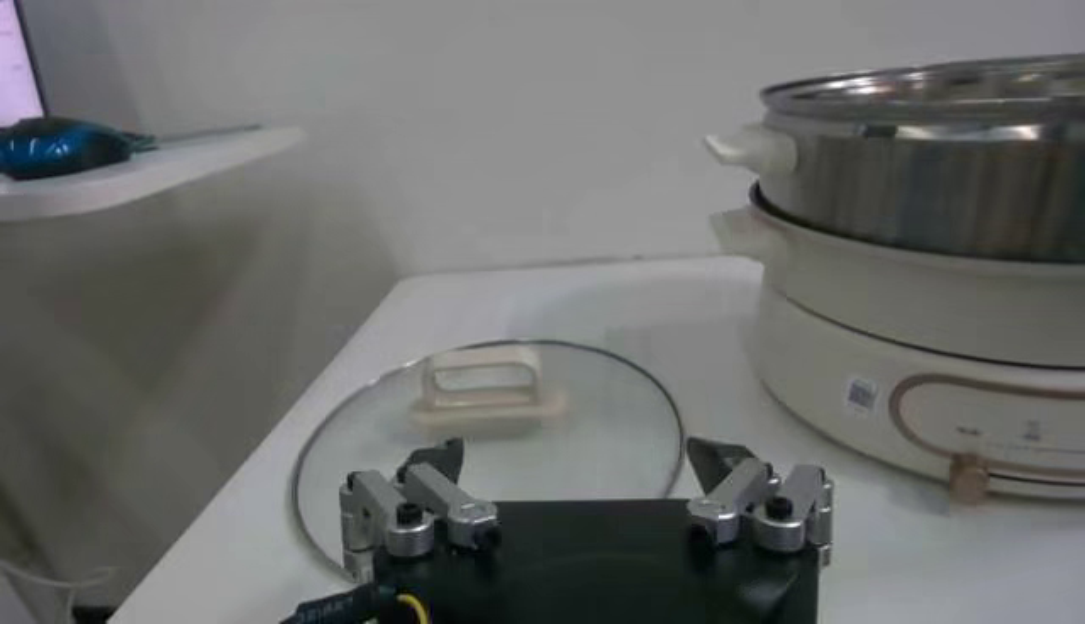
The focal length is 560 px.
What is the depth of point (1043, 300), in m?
0.261
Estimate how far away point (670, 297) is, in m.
0.626
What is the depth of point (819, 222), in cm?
32.9
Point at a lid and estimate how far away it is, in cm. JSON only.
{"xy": [560, 412], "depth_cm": 43.1}
